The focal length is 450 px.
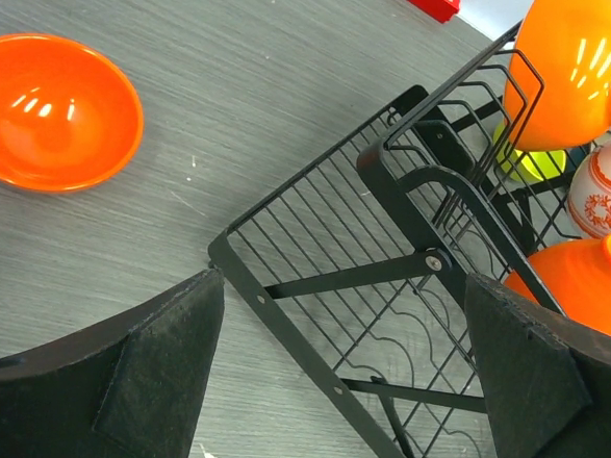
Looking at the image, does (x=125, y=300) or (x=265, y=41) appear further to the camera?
(x=265, y=41)

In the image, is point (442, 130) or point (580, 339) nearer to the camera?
point (580, 339)

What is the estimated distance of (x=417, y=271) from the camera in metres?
0.199

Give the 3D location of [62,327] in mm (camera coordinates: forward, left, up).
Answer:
(337, 171, -70)

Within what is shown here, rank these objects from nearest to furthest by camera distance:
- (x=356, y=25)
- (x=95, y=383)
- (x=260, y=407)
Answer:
(x=95, y=383)
(x=260, y=407)
(x=356, y=25)

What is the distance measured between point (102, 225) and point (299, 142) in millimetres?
198

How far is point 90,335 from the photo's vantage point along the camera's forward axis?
3.68 inches

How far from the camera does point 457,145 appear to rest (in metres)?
0.482

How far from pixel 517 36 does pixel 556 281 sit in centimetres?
13.9

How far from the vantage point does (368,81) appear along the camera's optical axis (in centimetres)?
52.2

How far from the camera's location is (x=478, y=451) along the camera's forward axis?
0.450 meters

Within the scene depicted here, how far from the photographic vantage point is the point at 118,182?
37.6 cm

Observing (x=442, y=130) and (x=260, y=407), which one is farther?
(x=442, y=130)

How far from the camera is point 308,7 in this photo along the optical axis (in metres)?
0.508

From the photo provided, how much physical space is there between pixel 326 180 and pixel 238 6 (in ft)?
0.657

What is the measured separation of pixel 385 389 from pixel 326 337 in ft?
0.361

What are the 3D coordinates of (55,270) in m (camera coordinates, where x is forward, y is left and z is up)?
(0.344, 0.180, -0.030)

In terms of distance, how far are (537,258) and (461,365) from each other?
10.50 inches

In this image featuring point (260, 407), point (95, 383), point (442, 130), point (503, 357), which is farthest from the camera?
point (442, 130)

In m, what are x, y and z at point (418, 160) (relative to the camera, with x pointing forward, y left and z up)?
(0.507, -0.131, 0.079)

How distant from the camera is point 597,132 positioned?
0.839 ft

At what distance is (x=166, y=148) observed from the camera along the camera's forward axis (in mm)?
399

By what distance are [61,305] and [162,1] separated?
28.5cm
